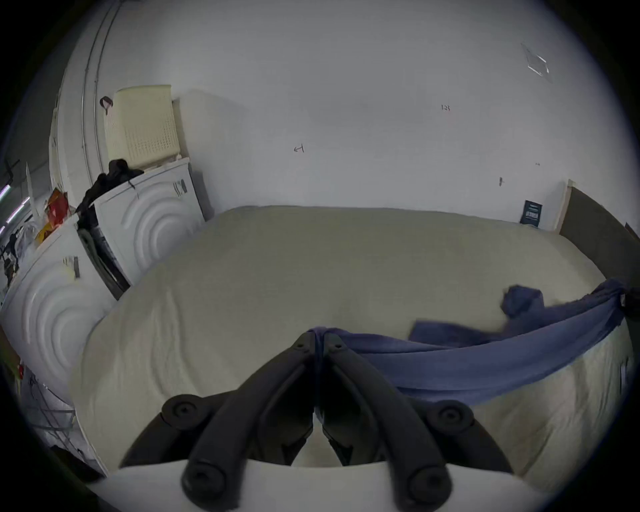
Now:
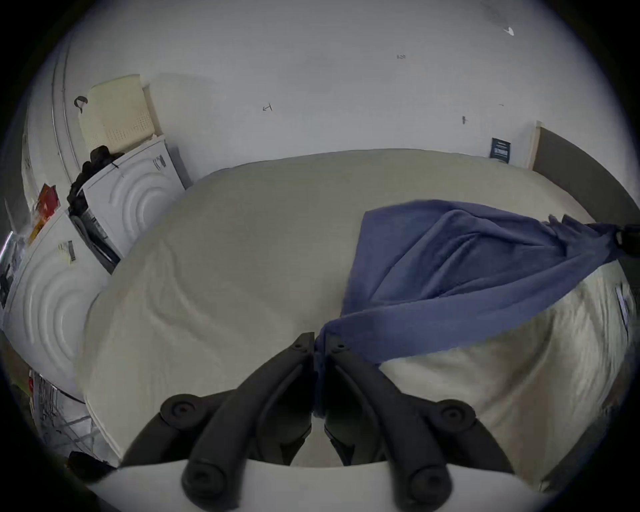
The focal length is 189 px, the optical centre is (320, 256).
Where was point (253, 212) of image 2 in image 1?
[272, 288]
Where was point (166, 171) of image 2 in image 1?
[186, 198]
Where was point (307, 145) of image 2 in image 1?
[337, 195]
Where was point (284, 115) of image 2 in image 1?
[316, 158]
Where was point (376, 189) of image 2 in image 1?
[413, 277]
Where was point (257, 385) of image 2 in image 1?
on the gripper
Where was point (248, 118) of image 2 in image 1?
[278, 156]
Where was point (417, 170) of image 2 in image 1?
[455, 246]
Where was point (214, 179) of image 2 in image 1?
[235, 218]
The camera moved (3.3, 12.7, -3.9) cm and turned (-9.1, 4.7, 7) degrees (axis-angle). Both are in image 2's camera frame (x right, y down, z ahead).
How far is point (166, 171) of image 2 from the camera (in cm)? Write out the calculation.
In image 1: (186, 198)
Lens distortion: too large to triangulate
Depth: about 71.6 cm
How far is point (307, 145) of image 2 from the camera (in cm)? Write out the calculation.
In image 1: (337, 195)
Lens distortion: too large to triangulate
Depth: about 81.9 cm
